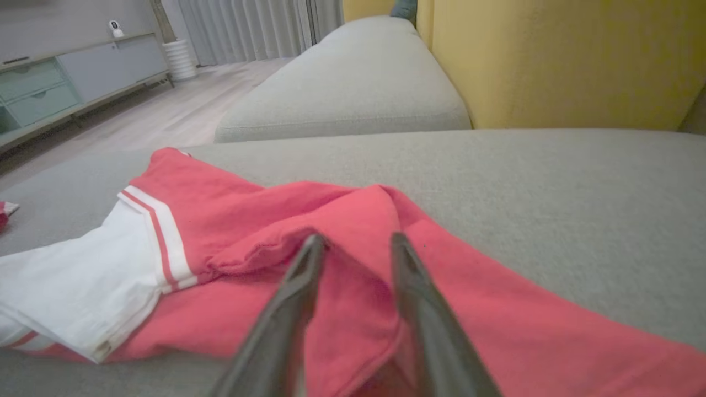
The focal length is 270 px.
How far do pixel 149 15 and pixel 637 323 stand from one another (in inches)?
161.71

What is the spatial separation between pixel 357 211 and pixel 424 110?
0.447 metres

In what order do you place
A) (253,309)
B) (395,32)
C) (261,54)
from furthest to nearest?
(261,54)
(395,32)
(253,309)

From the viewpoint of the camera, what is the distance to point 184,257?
0.525ft

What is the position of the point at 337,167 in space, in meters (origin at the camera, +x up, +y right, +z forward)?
(0.055, -0.016, 0.281)

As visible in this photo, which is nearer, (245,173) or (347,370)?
(347,370)

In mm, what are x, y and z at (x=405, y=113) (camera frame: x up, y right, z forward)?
(207, 99, 522)

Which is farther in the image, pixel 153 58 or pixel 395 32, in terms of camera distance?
pixel 153 58

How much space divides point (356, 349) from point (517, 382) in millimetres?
64

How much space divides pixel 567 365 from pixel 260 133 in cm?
58.1

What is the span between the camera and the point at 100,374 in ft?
0.471

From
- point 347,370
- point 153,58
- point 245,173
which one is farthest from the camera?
point 153,58

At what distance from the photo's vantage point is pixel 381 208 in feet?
0.525

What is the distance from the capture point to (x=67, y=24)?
199.2 centimetres

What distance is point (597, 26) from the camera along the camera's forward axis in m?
0.342

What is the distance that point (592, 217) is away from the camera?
192 mm

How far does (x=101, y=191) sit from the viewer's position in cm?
30.6

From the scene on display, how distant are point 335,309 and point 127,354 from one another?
0.117 meters

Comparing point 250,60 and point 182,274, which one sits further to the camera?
point 250,60

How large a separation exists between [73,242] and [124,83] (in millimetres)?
2806

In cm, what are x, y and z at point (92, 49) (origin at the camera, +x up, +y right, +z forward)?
(124.6, -189.6, 185.9)

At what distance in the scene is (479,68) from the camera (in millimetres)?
530

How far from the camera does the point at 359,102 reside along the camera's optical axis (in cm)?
54.6
